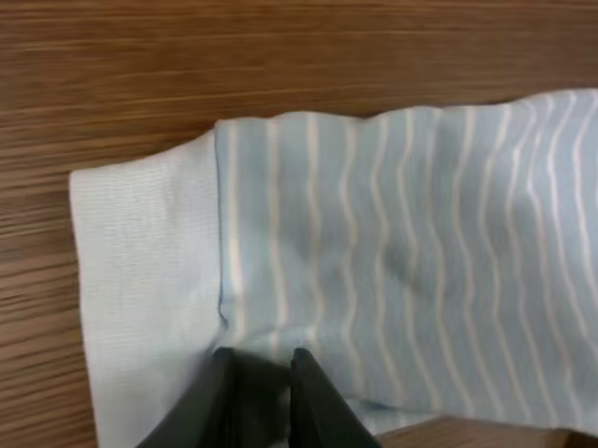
Give me the depth of pixel (589, 408). Give it in millimetres. Leave out the unit.
133

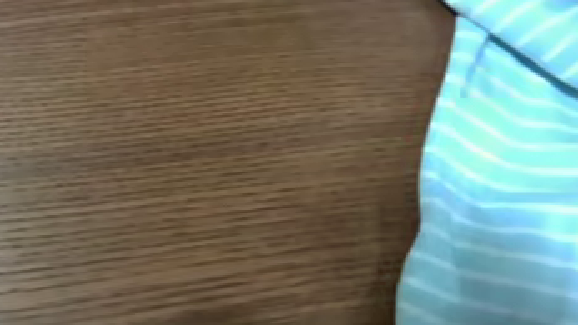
Give me the depth of pixel (47, 259). Give it in millimetres. Leave out the unit.
166

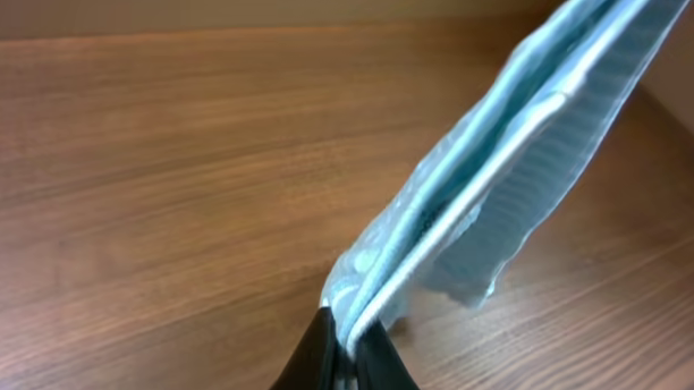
Give me the depth of pixel (671, 262). Give it in millimetres. Leave out the unit.
473

